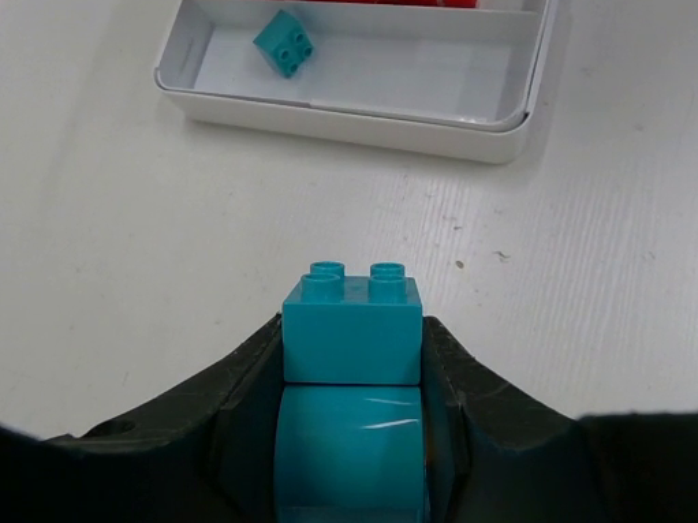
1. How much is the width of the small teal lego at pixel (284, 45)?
3.4 centimeters
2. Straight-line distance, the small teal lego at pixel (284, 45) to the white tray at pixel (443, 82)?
11.5 centimeters
